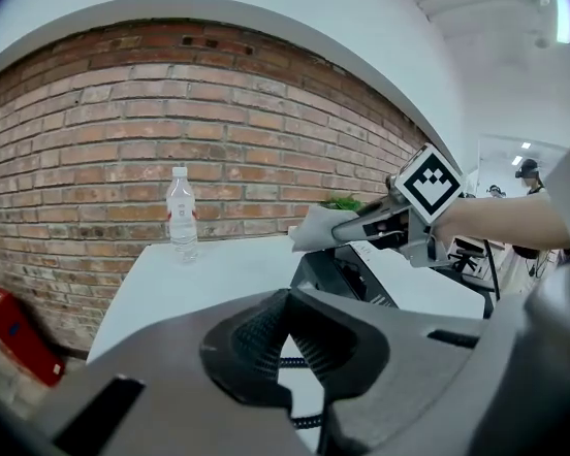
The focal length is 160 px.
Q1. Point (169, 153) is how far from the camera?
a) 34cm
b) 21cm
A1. a

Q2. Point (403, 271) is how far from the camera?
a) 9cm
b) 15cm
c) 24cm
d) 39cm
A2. d

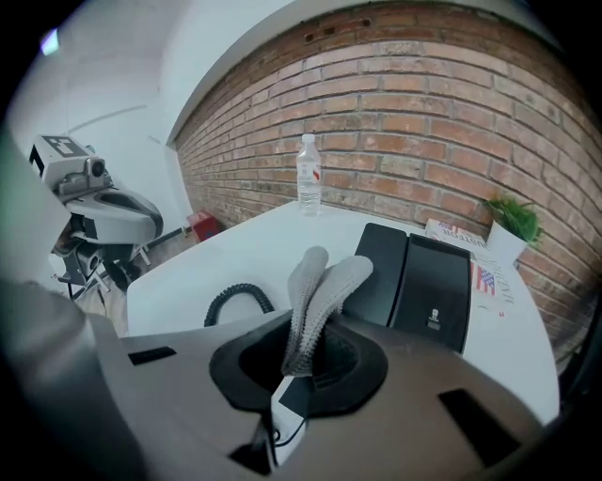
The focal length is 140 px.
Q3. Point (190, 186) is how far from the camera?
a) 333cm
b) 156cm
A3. b

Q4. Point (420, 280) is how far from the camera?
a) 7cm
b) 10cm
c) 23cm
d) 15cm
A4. b

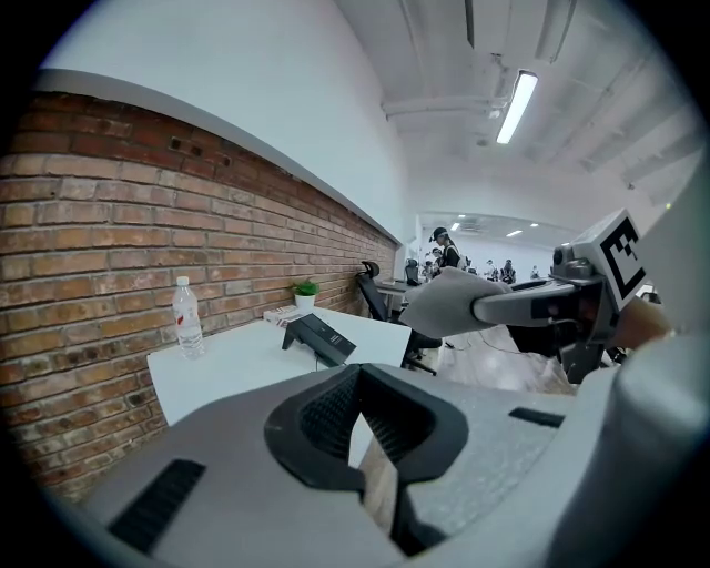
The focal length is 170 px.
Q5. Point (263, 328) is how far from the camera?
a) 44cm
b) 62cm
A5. b

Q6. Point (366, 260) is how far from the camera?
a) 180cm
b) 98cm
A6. a

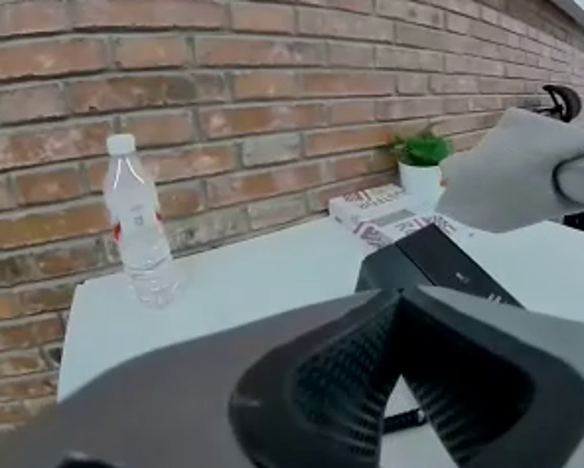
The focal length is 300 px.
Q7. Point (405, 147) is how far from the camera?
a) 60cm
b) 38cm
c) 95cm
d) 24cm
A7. a

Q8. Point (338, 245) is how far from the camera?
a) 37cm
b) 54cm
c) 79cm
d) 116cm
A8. b

